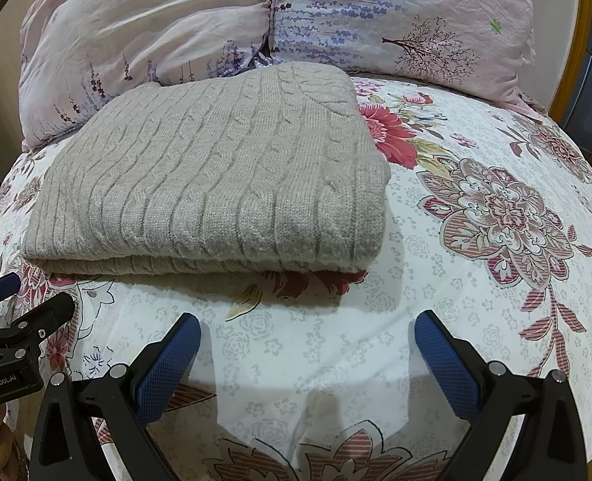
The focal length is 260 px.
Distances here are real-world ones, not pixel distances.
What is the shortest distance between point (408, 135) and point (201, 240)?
194 millimetres

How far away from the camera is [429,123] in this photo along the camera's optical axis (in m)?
0.216

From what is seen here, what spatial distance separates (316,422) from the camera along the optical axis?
8.6 centimetres

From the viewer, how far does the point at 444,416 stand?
0.081m

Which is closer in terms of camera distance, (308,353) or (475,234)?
(308,353)

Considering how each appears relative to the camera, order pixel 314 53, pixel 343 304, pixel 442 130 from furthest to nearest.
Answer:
pixel 314 53, pixel 442 130, pixel 343 304

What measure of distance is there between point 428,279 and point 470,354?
0.188 feet

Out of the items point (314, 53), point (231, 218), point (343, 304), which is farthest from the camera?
point (314, 53)

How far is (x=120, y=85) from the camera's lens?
0.794 feet

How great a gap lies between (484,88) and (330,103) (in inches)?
13.27

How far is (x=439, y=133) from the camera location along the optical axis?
0.672ft

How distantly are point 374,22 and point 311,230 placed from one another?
319 millimetres

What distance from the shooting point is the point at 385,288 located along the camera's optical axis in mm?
120

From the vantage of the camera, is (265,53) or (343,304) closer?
(343,304)

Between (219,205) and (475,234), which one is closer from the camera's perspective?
(219,205)

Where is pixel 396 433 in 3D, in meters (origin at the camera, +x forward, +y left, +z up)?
(0.080, -0.040, -0.081)

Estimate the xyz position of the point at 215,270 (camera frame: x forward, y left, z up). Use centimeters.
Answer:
(11.6, 3.7, -1.4)

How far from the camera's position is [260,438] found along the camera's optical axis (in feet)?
0.272

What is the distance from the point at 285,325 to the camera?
11.2 cm

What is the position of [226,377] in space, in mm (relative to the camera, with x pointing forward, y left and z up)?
(99, 31, -59)

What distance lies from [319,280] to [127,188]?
10.2 cm

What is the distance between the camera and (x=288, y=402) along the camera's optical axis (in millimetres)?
92

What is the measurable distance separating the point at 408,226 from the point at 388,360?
0.255ft
